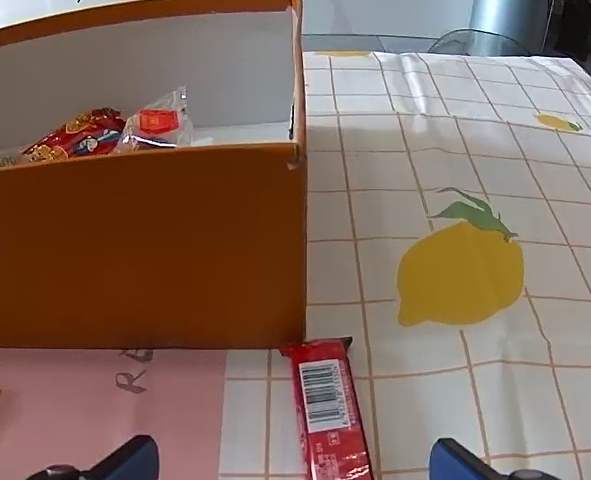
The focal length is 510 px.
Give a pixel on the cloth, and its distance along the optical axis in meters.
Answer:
(545, 190), 0.352 meters

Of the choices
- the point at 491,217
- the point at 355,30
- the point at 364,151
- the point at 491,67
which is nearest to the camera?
the point at 491,217

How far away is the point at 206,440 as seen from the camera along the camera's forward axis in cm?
21.6

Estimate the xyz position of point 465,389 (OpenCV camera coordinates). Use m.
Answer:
(0.080, 0.069, 0.226)

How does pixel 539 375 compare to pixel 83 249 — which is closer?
pixel 83 249

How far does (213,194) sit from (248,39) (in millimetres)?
208

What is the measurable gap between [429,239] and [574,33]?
179.1 cm

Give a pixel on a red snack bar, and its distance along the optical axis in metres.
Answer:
(338, 454), 0.194 metres

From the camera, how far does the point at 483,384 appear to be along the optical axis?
0.742ft

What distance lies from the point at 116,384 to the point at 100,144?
177mm

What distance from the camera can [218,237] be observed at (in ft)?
0.658

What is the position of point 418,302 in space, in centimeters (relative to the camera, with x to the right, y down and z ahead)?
(6.6, 3.3, 27.1)

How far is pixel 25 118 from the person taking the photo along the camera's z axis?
0.382 metres

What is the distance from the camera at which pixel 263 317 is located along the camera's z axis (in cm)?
23.5

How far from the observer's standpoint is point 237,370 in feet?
0.797

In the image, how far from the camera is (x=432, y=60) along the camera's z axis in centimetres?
51.0

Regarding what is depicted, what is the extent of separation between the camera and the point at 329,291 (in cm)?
27.9

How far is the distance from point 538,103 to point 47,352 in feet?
1.535

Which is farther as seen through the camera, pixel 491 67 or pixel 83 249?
pixel 491 67
